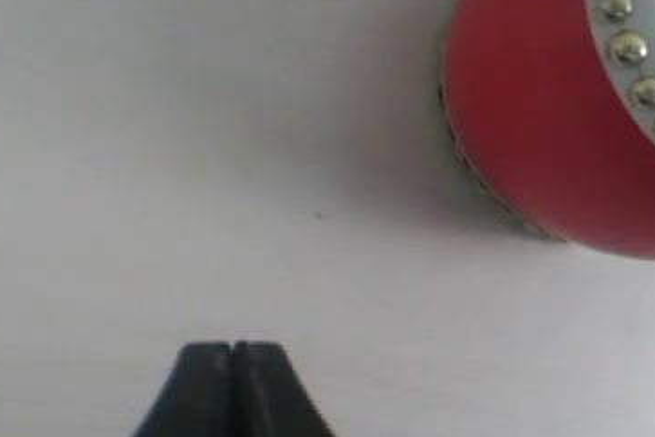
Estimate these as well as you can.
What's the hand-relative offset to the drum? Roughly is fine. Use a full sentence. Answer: The arm brings its fingertips to the drum by translating the gripper 11 cm to the right, 1 cm up and 14 cm forward.
